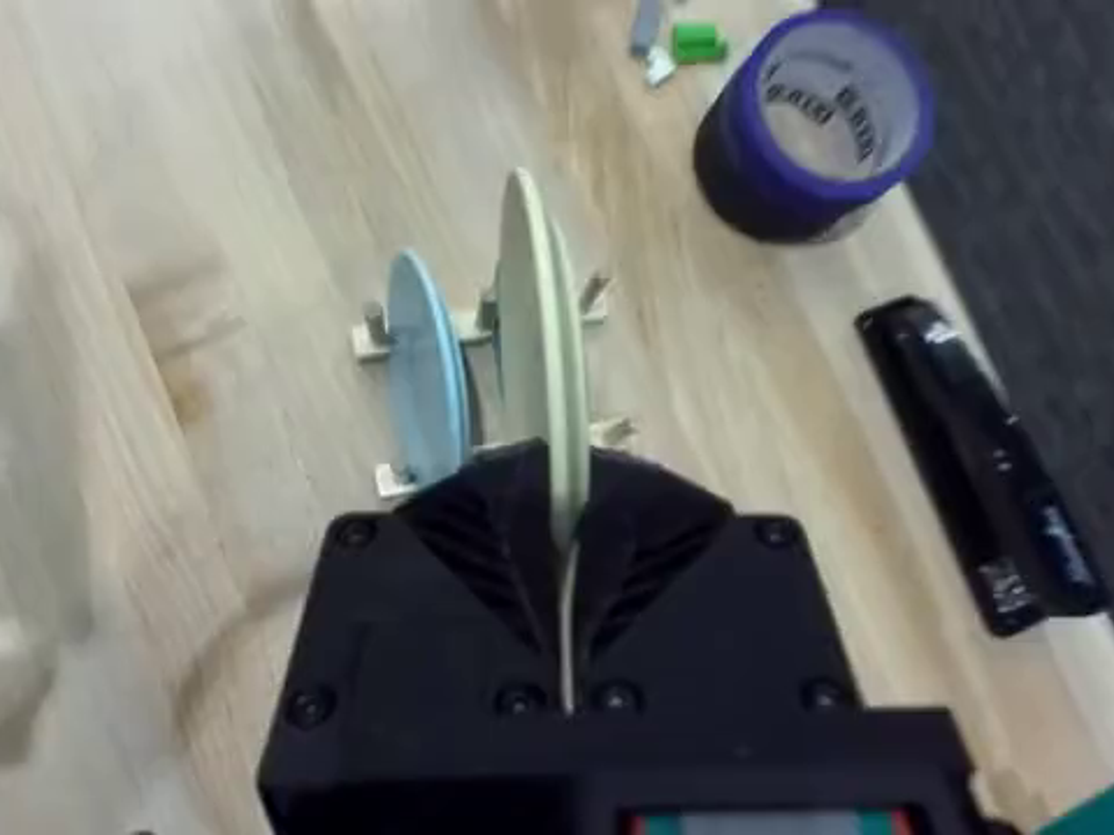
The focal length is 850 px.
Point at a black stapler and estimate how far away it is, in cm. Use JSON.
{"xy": [966, 465], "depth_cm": 42.7}
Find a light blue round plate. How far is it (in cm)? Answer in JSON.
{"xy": [423, 367], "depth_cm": 34.8}
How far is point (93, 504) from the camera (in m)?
0.390
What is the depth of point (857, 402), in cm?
45.6
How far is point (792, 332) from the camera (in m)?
0.456
